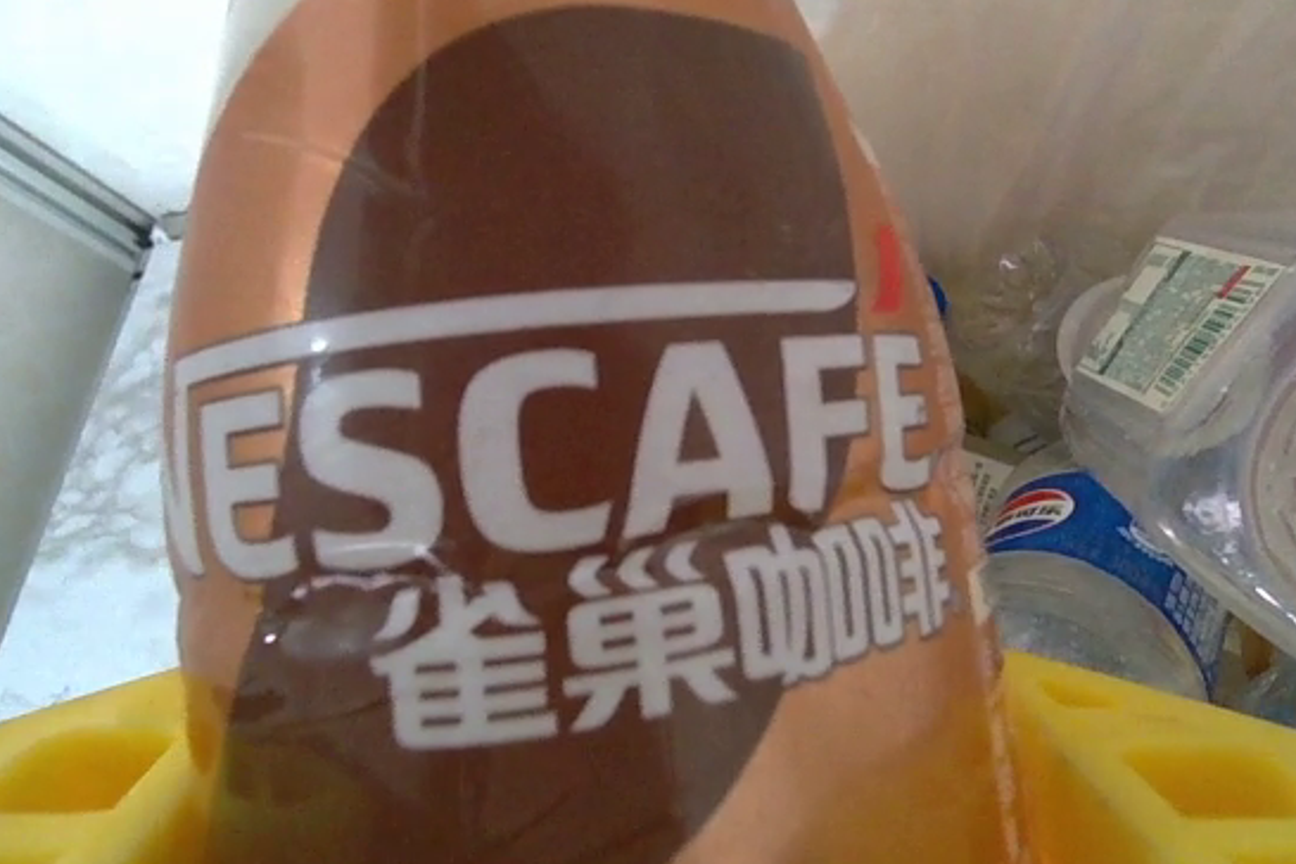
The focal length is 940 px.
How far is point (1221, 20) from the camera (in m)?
0.21
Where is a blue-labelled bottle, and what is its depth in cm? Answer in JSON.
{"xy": [1093, 530], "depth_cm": 19.7}
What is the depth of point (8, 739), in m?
0.07
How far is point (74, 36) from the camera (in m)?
0.58
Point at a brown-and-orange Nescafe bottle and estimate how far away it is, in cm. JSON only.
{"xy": [582, 466], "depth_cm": 5.4}
